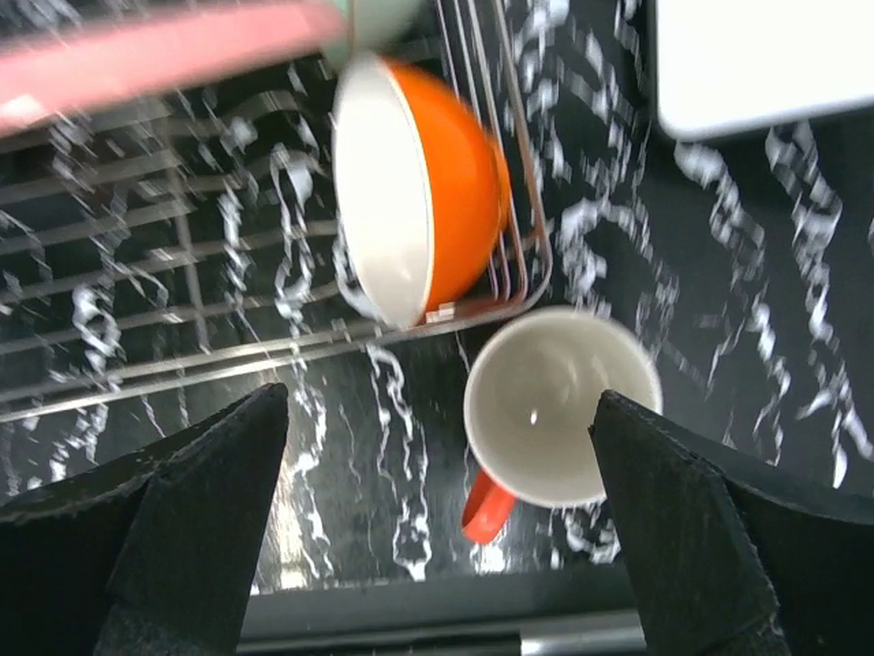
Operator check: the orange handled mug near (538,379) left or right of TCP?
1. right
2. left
1

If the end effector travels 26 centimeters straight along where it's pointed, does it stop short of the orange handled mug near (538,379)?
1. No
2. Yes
1

